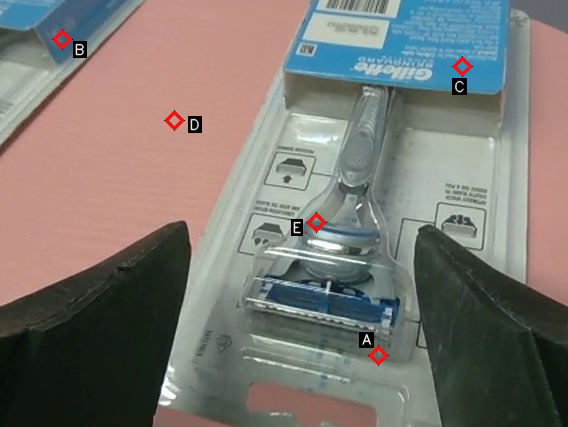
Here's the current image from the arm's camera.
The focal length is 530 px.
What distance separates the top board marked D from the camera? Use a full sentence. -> The estimated depth of the top board marked D from the camera is 21.8 cm.
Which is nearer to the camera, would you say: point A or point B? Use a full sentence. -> Comparing point A and point B, the smaller distance from the camera belongs to point A.
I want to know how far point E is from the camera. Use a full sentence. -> The distance between the lens and point E is 16.2 cm.
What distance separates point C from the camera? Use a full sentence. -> The scene depth at point C is 18.0 cm.
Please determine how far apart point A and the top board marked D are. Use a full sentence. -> The top board marked D lies at a distance from point A of about 12.7 cm.
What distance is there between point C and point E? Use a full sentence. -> The Euclidean distance from point C to point E measures 7.9 cm.
